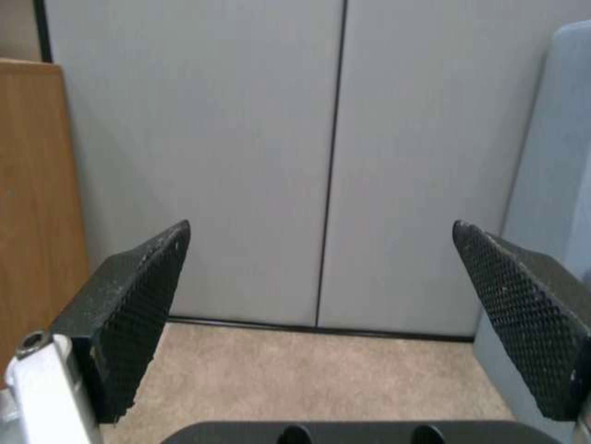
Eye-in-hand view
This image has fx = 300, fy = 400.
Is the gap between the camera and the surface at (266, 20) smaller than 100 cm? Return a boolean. true
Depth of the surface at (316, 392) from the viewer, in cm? 64.5 cm
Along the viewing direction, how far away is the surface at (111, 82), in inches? 23.7 in
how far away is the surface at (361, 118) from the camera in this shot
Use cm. 64.0 cm
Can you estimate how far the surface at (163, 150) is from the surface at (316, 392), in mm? 514 mm
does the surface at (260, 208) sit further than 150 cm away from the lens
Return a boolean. false
